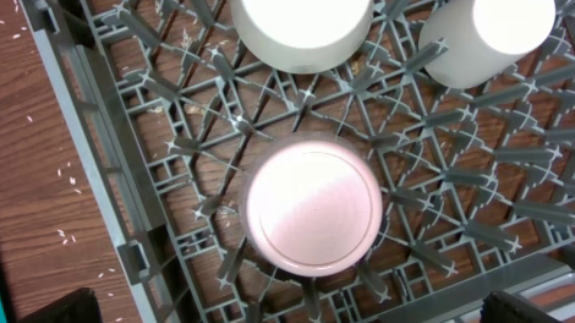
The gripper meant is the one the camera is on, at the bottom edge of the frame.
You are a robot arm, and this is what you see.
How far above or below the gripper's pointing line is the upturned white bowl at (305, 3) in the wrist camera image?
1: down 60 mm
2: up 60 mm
2
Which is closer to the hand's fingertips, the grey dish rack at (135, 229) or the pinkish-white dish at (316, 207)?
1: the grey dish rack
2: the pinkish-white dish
2
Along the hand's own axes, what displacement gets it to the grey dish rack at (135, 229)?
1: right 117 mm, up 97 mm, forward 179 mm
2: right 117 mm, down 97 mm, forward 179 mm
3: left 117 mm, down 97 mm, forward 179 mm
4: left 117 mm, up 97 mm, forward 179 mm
3
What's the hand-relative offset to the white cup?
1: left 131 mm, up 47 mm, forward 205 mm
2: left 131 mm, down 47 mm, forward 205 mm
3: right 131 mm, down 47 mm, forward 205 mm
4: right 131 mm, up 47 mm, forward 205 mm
4
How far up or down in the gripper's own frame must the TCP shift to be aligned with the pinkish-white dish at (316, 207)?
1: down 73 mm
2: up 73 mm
1
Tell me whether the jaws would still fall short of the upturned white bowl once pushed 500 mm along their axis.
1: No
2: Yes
1
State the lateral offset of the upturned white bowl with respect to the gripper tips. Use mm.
right 10 mm
